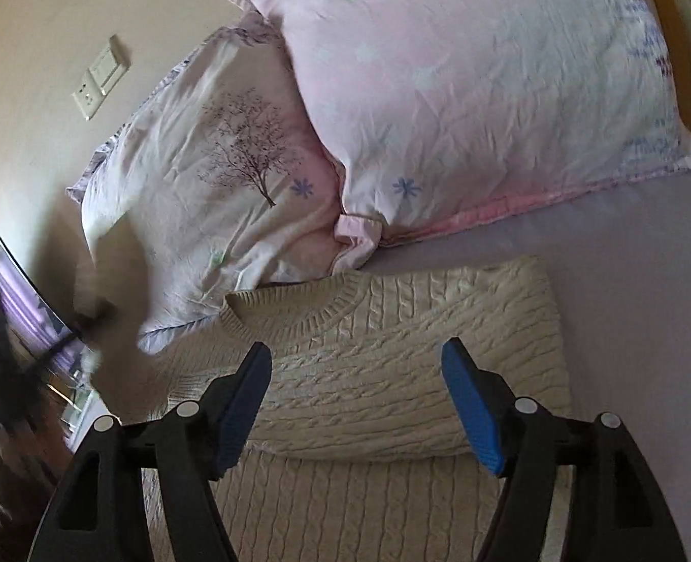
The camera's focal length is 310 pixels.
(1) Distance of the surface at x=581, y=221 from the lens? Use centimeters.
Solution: Approx. 23.3 centimeters.
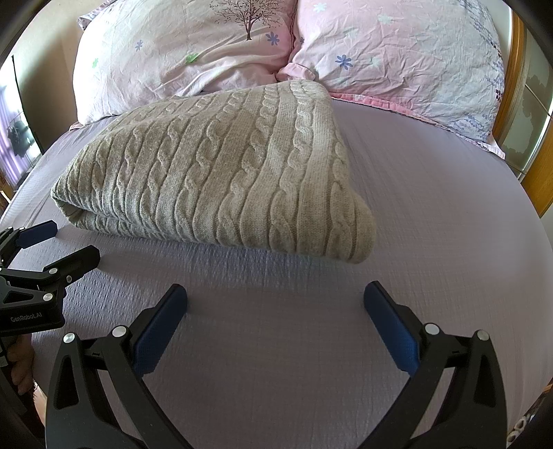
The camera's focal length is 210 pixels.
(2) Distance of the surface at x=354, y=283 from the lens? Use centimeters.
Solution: Approx. 11.6 centimeters.
